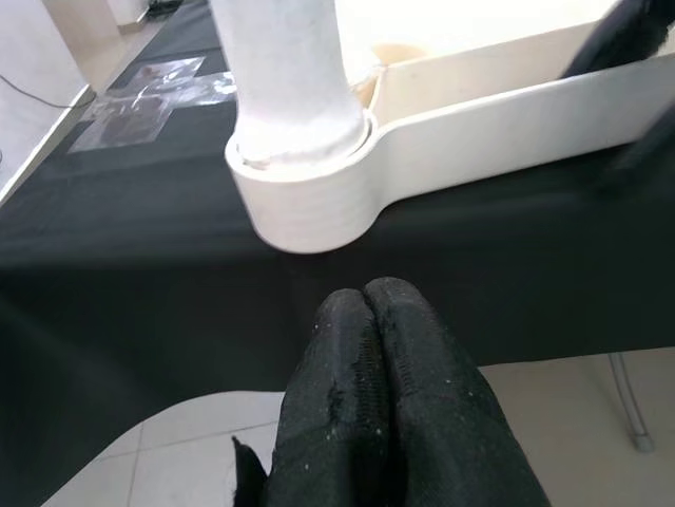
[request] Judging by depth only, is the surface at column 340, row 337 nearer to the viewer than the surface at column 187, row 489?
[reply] yes
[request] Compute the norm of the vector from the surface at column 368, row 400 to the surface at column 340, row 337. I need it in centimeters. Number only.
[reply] 1.2
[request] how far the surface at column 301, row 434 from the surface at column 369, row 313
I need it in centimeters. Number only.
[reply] 2.7
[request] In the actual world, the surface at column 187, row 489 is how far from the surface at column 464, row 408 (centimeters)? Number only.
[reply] 100.0
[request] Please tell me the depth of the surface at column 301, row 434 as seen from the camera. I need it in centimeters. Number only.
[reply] 5.8
